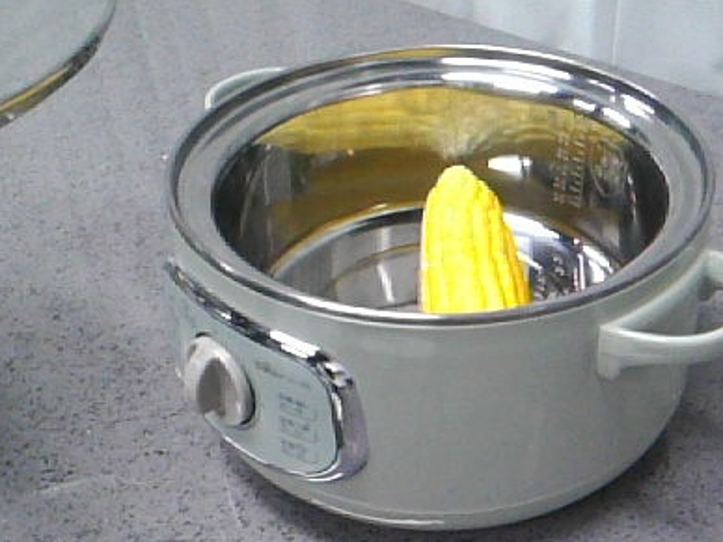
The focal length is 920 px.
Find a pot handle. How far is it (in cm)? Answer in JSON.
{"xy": [627, 347], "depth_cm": 33.8}
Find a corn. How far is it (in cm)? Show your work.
Pixel: (472, 272)
Edges: (422, 239), (513, 239)
Apparent size = 513 - 422 = 91 px
True size: about 4.4 cm
Depth = focal length * true size / apparent size = 920 * 4.4 / 91 = 44.5 cm
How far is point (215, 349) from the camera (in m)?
0.361
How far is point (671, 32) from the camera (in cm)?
75.7
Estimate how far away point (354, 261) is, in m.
0.503
